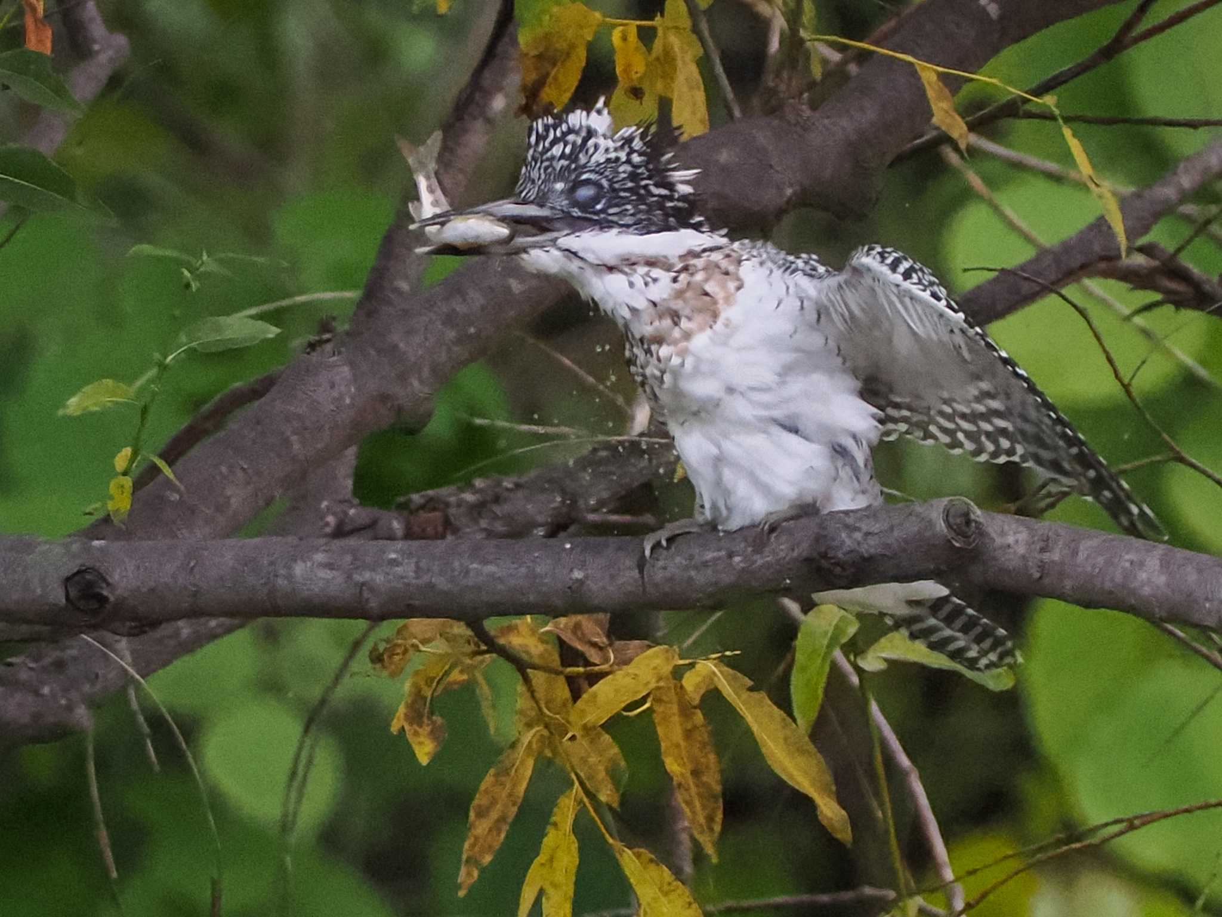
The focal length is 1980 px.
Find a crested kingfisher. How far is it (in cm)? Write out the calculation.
Position in the image: (777, 353)
Opposite edges: (521, 176), (1156, 537)
Span in the image = √((1156 − 521)² + (537 − 176)²) = 730 px
Actual span ≈ 32.8 cm
Distance = focal length × actual span ÷ span in the image = 1980 × 32.8 ÷ 730 = 89.0 cm
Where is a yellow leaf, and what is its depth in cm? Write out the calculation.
Position in the image: (783, 746)
Opposite edges: (715, 660), (852, 842)
Span in the image = √((852 − 715)² + (842 − 660)²) = 228 px
Actual span ≈ 9.6 cm
Distance = focal length × actual span ÷ span in the image = 1980 × 9.6 ÷ 228 = 83.4 cm
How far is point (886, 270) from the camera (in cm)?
81.8
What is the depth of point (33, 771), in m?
1.106
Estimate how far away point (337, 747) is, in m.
1.105
